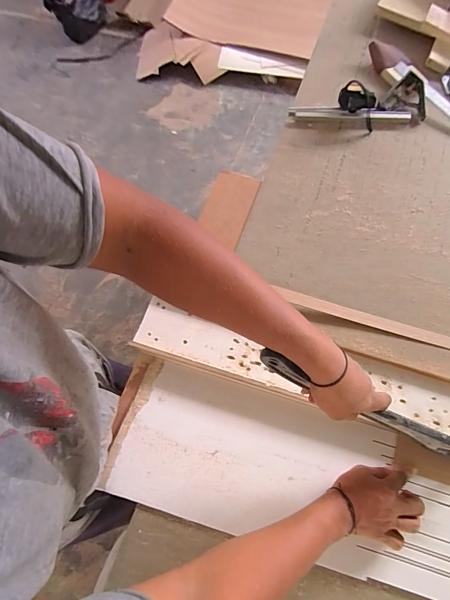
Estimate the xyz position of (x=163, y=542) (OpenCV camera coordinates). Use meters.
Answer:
(-0.088, 0.360, 0.450)

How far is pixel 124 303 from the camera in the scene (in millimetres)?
1543

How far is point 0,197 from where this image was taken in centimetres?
23.6

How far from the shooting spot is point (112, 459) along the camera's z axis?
499 millimetres

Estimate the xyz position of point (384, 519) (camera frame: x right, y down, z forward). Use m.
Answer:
(0.217, 0.300, 0.378)

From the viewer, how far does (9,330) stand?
0.887 ft

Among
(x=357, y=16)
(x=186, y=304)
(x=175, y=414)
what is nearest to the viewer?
(x=186, y=304)

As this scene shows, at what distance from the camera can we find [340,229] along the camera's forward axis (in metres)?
0.64

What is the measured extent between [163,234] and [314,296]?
368 millimetres

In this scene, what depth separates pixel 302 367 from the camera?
320 millimetres

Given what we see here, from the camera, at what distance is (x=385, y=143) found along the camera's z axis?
71.7 cm

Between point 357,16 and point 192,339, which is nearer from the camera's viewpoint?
point 192,339

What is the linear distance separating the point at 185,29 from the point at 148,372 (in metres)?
2.30

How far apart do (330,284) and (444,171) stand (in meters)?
0.37

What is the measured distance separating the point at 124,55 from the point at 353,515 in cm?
260.4

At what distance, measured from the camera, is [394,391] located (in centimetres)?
48.1

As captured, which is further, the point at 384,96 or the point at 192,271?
the point at 384,96

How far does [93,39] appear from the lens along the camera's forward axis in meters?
2.34

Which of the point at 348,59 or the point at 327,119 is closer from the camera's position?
the point at 327,119

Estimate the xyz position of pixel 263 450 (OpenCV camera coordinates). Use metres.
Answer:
(0.062, 0.240, 0.478)

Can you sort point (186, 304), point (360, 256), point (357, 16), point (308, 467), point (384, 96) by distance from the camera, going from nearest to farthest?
1. point (186, 304)
2. point (308, 467)
3. point (360, 256)
4. point (384, 96)
5. point (357, 16)

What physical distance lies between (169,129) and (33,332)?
1898 mm

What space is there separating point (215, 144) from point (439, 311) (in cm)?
159.0
